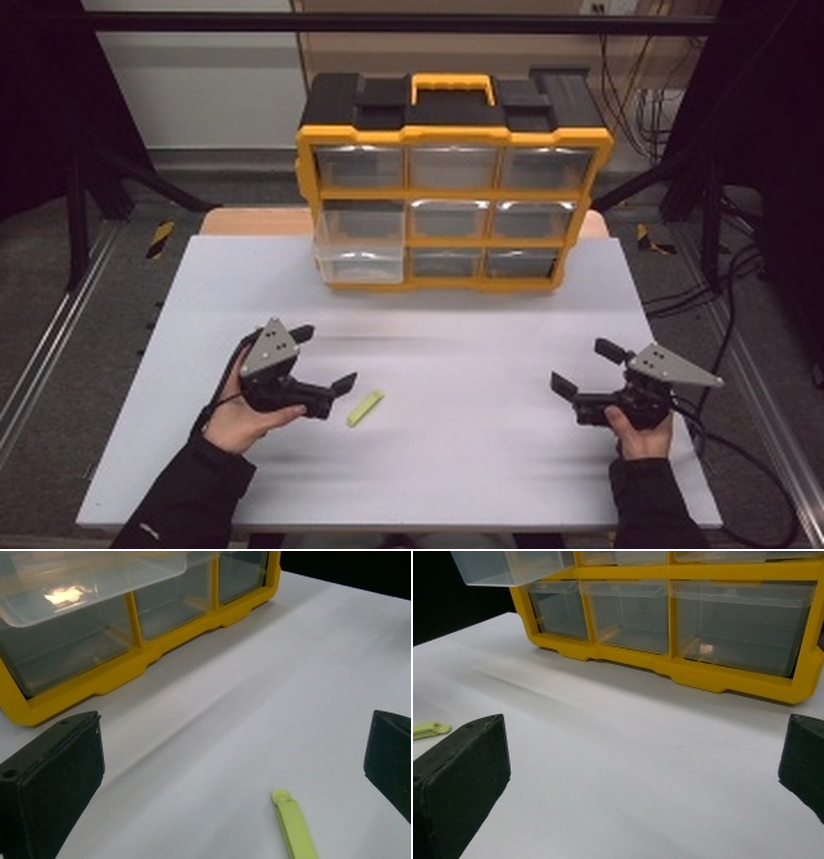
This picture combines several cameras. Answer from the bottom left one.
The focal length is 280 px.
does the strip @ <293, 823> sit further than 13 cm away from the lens yes
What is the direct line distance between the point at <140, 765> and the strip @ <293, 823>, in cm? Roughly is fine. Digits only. 12
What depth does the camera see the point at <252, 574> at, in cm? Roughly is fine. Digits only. 40
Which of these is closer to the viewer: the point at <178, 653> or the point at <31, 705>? point at <31, 705>
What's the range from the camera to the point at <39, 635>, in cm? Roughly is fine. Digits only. 22
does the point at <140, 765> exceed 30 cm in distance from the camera no
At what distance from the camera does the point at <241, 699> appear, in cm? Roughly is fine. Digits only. 27
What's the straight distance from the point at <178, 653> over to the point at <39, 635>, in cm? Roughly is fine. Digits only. 15
